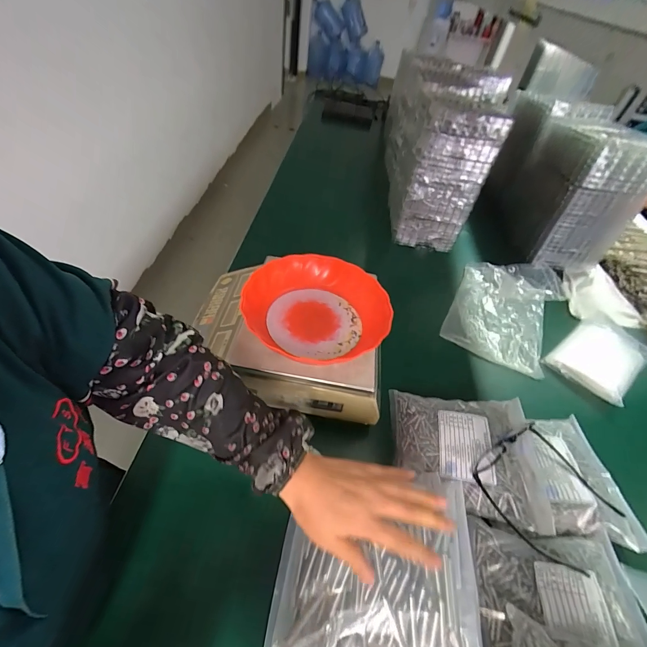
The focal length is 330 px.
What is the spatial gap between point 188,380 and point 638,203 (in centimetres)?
103.8

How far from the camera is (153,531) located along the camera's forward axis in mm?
379

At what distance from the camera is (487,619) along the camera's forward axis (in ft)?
1.198

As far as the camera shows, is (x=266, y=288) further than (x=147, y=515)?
Yes

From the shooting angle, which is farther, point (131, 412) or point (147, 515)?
point (147, 515)

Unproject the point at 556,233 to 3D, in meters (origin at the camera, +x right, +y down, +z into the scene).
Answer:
(0.588, -0.225, 0.867)

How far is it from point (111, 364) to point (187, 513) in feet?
0.868

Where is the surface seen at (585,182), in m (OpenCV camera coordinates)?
(0.573, -0.305, 0.758)

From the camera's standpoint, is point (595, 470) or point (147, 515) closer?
point (147, 515)

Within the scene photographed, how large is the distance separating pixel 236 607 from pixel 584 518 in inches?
18.21

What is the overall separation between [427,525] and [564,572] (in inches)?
8.61

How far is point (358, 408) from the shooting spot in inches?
18.67

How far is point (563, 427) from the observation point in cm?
54.9

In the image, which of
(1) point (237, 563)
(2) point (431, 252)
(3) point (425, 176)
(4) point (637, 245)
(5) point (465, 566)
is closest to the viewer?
(5) point (465, 566)

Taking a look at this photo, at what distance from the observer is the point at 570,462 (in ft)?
1.582

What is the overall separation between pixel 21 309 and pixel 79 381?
7.0cm

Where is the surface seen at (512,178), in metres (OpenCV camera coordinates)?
(0.596, -0.455, 1.091)

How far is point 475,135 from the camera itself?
739mm

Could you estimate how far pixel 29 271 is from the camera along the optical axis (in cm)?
20.4

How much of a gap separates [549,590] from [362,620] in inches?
9.40

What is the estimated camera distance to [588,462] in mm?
500

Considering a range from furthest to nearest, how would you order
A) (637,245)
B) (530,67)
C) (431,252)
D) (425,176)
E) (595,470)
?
1. (530,67)
2. (637,245)
3. (431,252)
4. (425,176)
5. (595,470)

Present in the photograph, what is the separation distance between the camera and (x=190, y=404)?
28.9 cm
